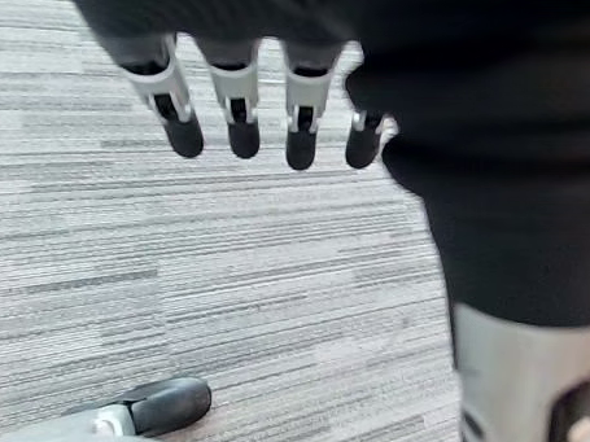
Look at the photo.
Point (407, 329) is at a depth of 65.4 cm.
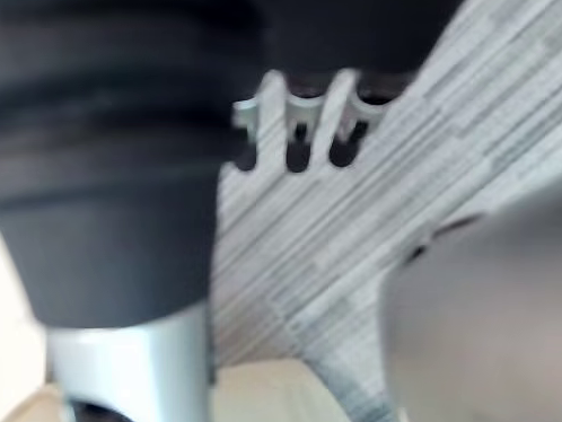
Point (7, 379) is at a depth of 48.3 cm.
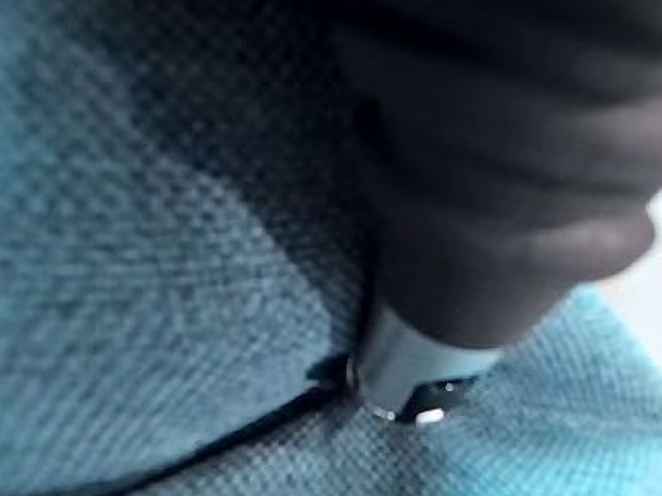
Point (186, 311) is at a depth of 6.7 cm.
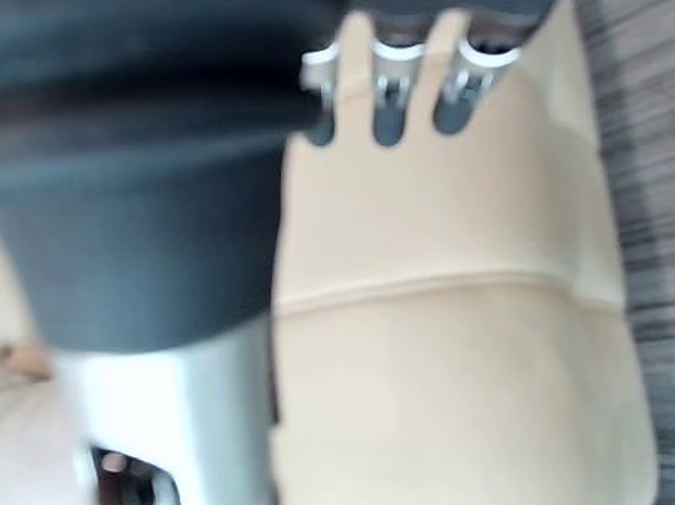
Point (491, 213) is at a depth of 30.5 cm.
